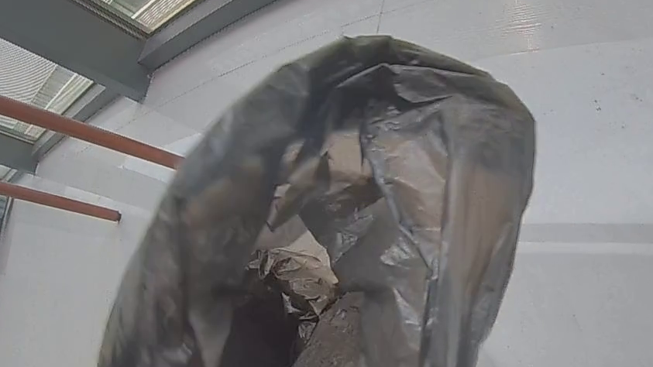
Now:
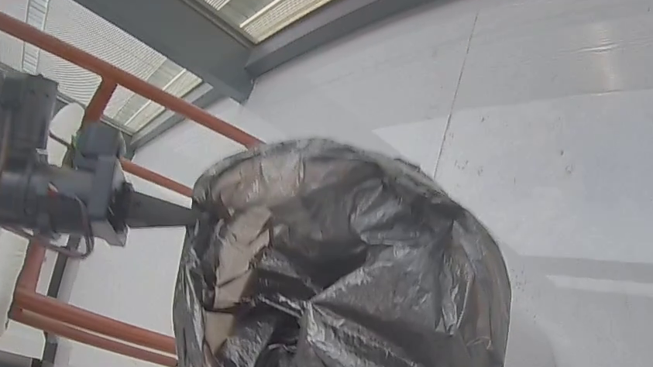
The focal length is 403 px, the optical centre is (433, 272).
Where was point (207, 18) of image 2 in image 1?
[99, 16]
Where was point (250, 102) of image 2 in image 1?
[147, 99]
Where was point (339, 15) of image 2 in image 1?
out of view
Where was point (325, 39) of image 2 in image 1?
[225, 22]
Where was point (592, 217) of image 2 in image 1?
[531, 220]
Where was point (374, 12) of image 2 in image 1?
out of view
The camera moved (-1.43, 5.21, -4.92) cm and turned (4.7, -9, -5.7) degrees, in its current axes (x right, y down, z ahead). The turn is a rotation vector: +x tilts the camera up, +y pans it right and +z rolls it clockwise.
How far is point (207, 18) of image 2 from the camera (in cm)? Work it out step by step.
Match in image 1: (99, 16)
Lens distortion: too large to triangulate
Depth by eye: about 89.4 cm
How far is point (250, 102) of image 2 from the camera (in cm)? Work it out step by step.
Match in image 1: (147, 99)
Lens distortion: too large to triangulate
Depth by eye: about 105.6 cm
